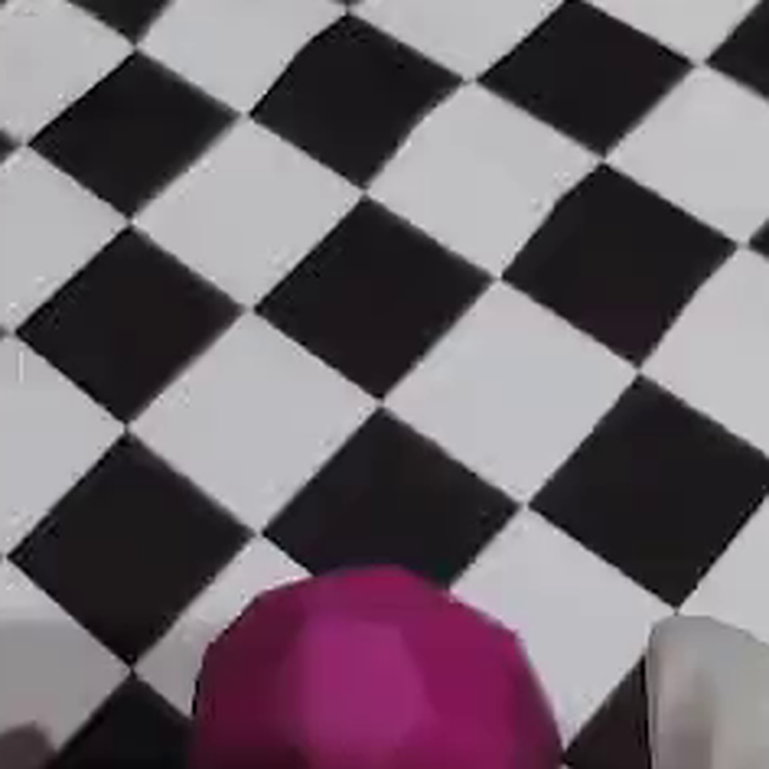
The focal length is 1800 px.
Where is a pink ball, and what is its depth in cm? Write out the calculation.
Pixel: (376, 741)
Opposite edges: (193, 751), (555, 751)
Apparent size = 555 - 193 = 362 px
Physical size ≈ 3.2 cm
Depth = focal length * physical size / apparent size = 1800 * 3.2 / 362 = 15.9 cm
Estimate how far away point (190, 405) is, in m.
0.200
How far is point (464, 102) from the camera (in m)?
0.219
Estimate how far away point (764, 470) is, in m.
0.191
